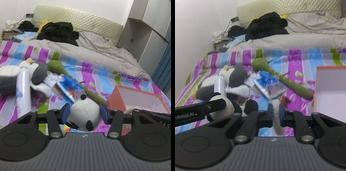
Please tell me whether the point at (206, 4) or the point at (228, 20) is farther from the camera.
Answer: The point at (228, 20).
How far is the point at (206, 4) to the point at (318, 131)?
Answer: 225 cm.
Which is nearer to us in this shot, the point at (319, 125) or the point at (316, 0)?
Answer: The point at (319, 125).
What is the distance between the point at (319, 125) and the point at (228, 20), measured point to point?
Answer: 230 cm.
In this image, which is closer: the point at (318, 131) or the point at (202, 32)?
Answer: The point at (318, 131).
